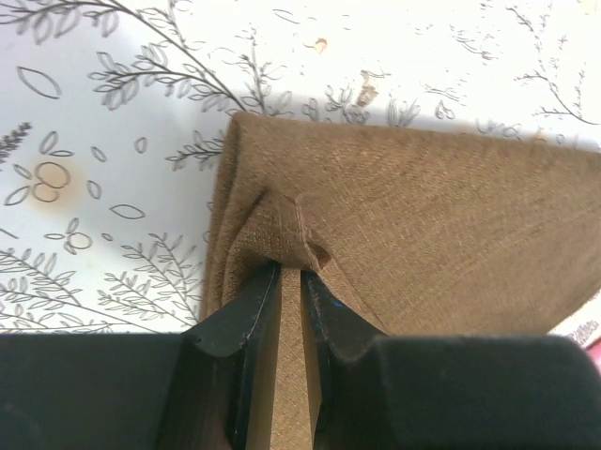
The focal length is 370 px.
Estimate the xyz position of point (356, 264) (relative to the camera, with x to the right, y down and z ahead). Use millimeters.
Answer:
(30, 17, 176)

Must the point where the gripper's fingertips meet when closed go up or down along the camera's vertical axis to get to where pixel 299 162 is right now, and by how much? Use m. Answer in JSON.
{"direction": "up", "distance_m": 0.042}

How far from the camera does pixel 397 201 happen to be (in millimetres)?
163

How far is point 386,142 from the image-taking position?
5.76 inches

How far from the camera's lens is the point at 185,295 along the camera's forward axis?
0.15 m

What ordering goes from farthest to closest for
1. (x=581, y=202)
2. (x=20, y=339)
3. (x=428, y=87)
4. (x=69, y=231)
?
(x=581, y=202) → (x=428, y=87) → (x=69, y=231) → (x=20, y=339)

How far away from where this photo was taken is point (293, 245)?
133 millimetres

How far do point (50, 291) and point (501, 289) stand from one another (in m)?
0.26

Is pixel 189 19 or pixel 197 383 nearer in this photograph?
pixel 197 383

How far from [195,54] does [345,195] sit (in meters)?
0.07

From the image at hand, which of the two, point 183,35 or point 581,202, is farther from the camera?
point 581,202

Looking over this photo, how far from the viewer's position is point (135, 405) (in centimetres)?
3.0

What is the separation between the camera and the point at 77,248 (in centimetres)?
12.6

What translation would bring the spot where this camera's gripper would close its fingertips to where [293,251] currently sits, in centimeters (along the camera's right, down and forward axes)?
(0.1, -1.0, -1.5)

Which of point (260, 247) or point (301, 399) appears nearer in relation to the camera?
point (260, 247)

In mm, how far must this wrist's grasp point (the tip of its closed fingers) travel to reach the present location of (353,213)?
37

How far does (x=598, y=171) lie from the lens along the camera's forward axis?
0.714 ft

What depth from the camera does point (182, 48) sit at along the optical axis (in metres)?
0.11

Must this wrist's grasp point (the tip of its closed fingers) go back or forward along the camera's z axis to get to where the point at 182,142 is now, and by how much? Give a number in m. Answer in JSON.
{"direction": "back", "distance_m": 0.027}

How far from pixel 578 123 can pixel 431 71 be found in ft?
0.37

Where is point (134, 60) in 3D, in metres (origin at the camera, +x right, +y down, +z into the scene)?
(-0.046, -0.049, 0.107)

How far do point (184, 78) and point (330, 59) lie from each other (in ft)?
0.17

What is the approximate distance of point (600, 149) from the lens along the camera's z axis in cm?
21.7

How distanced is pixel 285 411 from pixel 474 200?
154mm

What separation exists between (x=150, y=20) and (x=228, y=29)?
2.2 cm

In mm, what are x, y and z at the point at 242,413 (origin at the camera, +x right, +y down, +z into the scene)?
(-8, 31, 61)

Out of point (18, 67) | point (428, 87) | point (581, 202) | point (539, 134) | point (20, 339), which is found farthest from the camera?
point (581, 202)
